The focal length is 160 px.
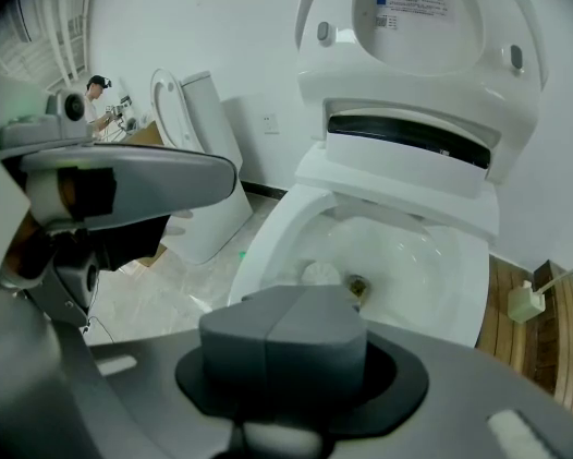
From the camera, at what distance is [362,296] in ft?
1.32

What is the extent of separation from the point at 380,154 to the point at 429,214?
0.436ft

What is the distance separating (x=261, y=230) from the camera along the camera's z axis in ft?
0.96

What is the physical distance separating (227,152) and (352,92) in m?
0.59

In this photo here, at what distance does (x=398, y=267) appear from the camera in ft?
1.07

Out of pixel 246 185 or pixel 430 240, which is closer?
pixel 430 240

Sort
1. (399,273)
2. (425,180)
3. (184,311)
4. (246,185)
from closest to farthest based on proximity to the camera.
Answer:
(425,180) < (399,273) < (184,311) < (246,185)

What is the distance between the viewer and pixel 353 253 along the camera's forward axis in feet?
1.31

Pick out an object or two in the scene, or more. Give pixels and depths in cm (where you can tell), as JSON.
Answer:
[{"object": "bowl", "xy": [409, 255], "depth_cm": 30.9}, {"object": "person", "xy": [92, 93]}]

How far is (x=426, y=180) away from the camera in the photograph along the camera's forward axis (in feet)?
0.70

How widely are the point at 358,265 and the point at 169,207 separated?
430mm

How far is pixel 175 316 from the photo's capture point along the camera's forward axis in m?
0.67

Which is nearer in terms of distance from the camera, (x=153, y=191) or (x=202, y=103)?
(x=153, y=191)

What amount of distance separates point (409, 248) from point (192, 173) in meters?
0.41

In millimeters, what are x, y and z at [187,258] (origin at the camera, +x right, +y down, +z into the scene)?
(-504, 145, 774)

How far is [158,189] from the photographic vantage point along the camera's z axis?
0.06m

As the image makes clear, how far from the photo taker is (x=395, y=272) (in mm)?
331

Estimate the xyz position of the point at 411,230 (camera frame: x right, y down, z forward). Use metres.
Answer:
(0.277, 0.000, 0.307)
